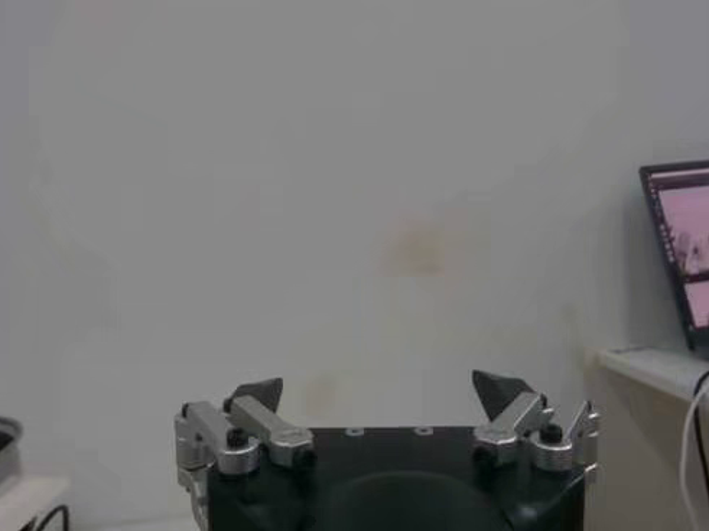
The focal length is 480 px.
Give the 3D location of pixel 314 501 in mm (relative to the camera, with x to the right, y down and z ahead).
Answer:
(-11, 66, 132)

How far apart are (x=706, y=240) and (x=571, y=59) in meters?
0.310

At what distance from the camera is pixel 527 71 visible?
67.7 centimetres

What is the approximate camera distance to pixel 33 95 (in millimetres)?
630

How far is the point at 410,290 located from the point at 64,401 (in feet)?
1.623

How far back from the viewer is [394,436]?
165 millimetres

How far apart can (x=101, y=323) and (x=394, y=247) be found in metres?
0.413

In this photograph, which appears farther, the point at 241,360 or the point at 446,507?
the point at 241,360

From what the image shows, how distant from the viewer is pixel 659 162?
2.275 ft

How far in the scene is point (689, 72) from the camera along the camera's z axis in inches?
27.34

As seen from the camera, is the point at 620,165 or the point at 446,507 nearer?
the point at 446,507

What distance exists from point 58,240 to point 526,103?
672 mm

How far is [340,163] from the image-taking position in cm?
65.9

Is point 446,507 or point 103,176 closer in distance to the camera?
point 446,507

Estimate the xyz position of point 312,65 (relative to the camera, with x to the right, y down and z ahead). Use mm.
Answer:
(-57, -274, 656)

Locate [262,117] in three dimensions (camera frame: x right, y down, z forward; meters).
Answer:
(-0.126, -0.201, 0.651)

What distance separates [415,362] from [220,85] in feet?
1.525

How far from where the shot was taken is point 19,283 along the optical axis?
63.3 centimetres

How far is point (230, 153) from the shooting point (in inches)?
25.52

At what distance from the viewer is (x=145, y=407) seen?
64.1 cm

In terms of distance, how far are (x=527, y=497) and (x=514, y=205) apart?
591 millimetres
